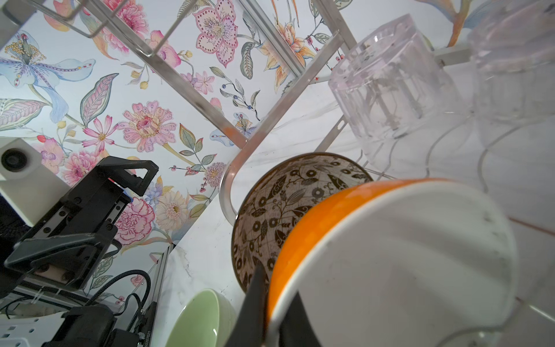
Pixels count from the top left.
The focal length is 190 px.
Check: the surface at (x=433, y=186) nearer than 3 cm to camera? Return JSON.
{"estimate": false}
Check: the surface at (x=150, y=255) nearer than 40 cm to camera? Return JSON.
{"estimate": false}
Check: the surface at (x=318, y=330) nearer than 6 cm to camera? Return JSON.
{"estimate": false}
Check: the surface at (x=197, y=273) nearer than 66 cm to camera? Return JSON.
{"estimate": true}
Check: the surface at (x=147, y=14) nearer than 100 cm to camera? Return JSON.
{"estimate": true}
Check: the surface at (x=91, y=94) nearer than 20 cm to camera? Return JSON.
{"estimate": false}
